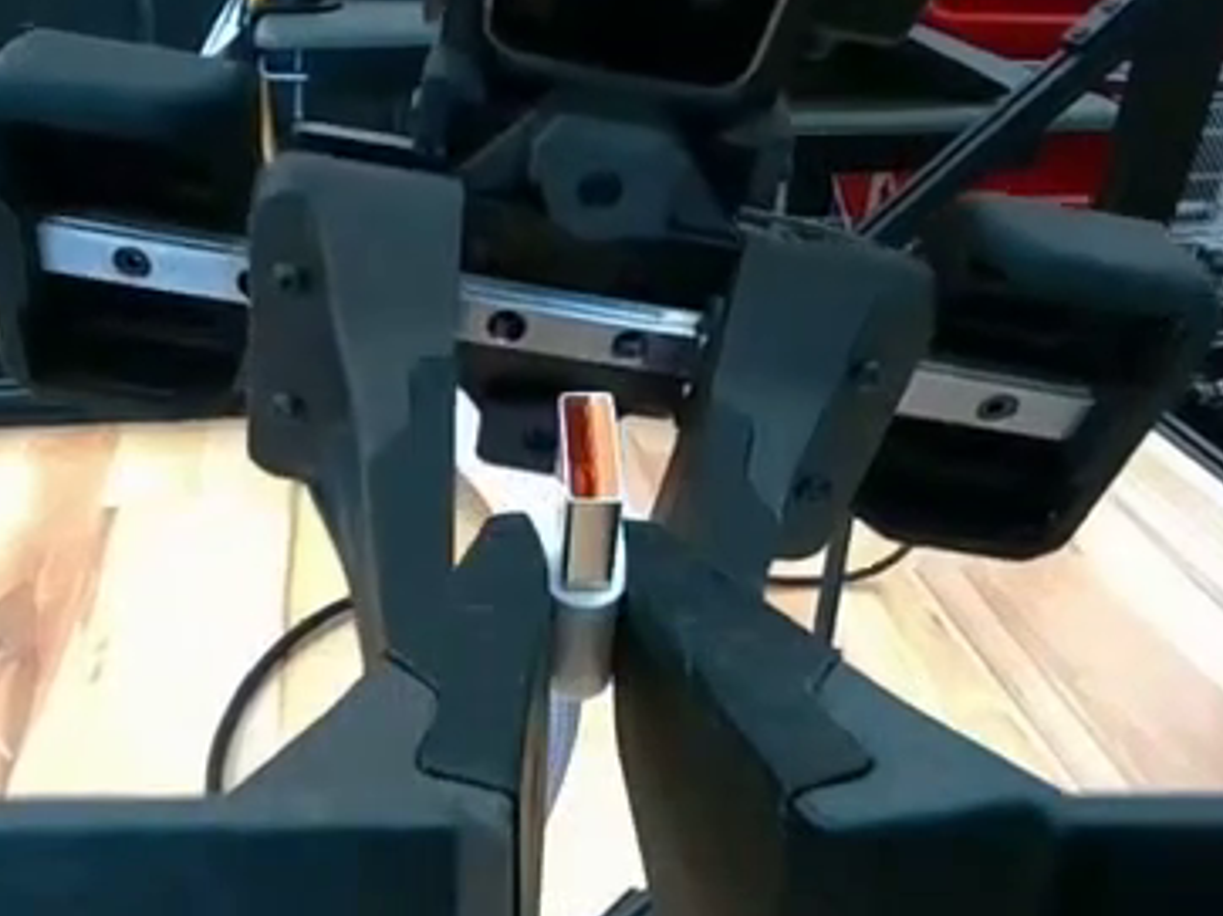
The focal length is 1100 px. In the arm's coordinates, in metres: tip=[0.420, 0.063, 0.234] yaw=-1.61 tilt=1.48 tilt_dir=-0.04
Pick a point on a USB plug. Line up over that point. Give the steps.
USB plug: pixel (586, 481)
Where the gripper would land: (576, 566)
Gap right in the image ≈ 0.000 m
Gap up in the image ≈ -0.005 m (measured in the arm's xy plane; from this camera angle, the point appears above the landing spot)
Image right, in the arm's axes = (cos(yaw), sin(yaw)) = (cos(-1.61), sin(-1.61)) = (-0.039, -0.999)
Image up, in the arm's axes = (-sin(yaw), cos(yaw)) = (0.999, -0.039)
Move = gap right * image right + gap up * image up = 0.000 * (-0.039, -0.999) + (-0.005) * (0.999, -0.039) = (-0.005, 0.000) m
New position = tip + move = (0.420, 0.063) + (-0.005, 0.000) = (0.415, 0.063) m
Distance to move = sqrt((-0.005)^2 + 0.000^2) = 0.005 m
Already lined up (within 0.02 m)? 0.005 < 0.02, so yes
